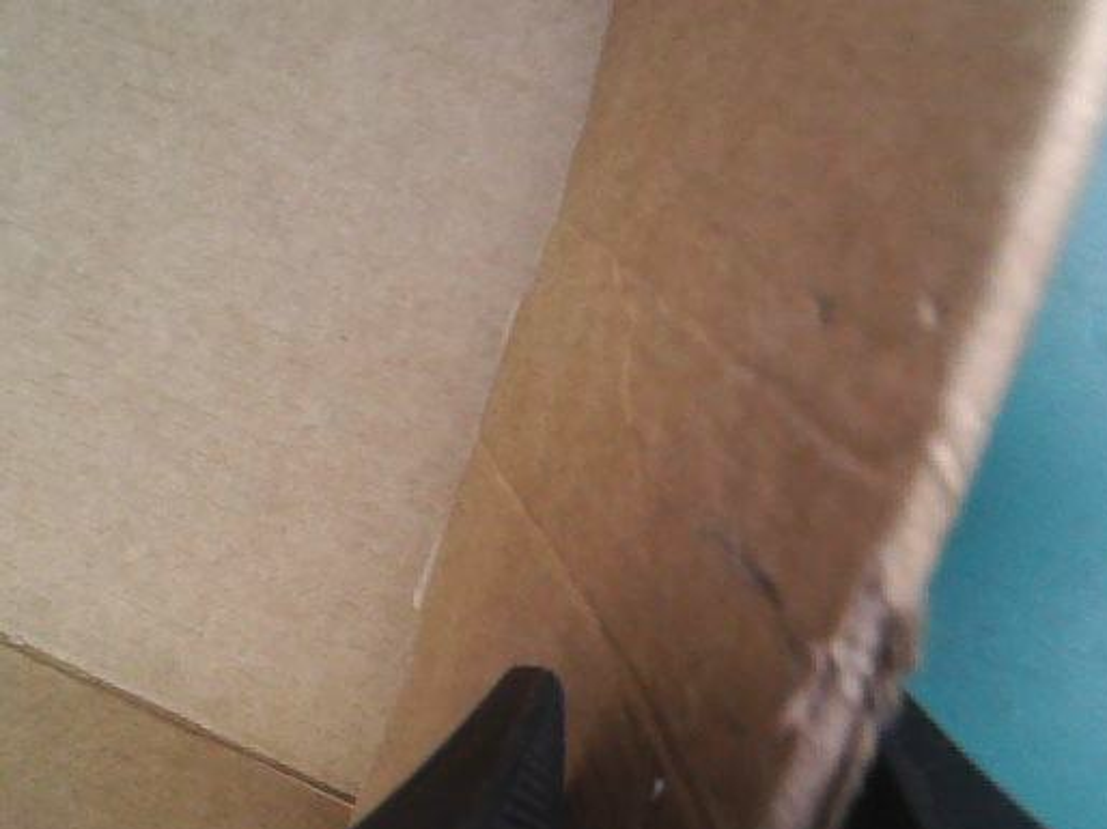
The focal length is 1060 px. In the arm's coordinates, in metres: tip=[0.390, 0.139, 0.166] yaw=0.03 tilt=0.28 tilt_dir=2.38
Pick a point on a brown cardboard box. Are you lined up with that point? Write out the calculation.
Brown cardboard box: at (274, 231)
Spot straight below the gripper: (698, 746)
Error right in the image ≈ -0.091 m
Error up in the image ≈ 0.061 m
Image right, in the arm's axes = (cos(yaw), sin(yaw)) = (cos(0.03), sin(0.03)) = (1.000, 0.030)
Image up, in the arm's axes = (-sin(yaw), cos(yaw)) = (-0.030, 1.000)
Move = error right · image right + error up · image up = -0.091 · (1.000, 0.030) + 0.061 · (-0.030, 1.000) = (-0.093, 0.058) m
New position = tip + move = (0.390, 0.139) + (-0.093, 0.058) = (0.297, 0.197) m
Length of the move = √((-0.093)² + 0.058²) = 0.110 m
Lined up (within 0.02 m)? 0.110 ≥ 0.02, so no
